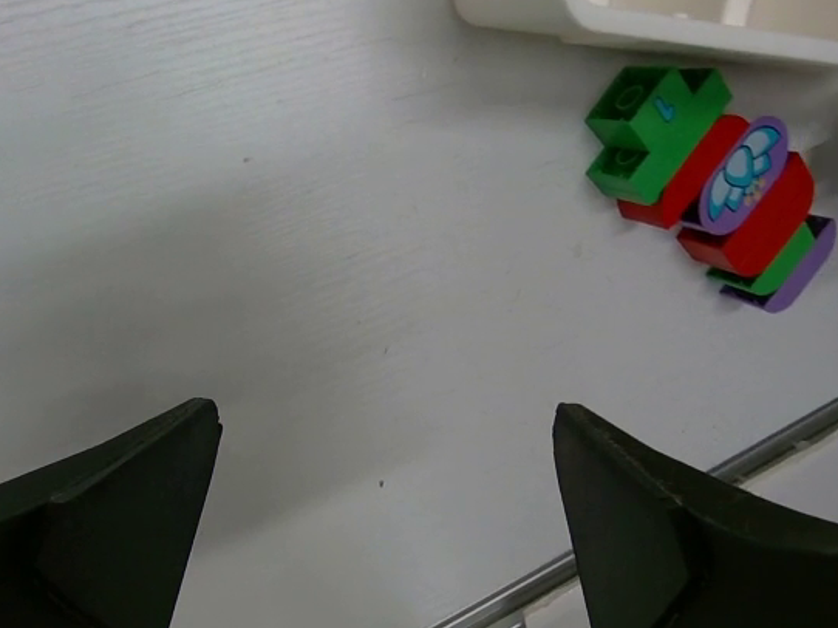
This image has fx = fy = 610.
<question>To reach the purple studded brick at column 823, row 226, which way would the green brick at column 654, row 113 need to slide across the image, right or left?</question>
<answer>right</answer>
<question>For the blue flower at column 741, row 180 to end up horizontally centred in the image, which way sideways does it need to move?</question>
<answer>left</answer>
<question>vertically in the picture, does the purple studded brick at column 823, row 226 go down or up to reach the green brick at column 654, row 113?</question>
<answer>up</answer>
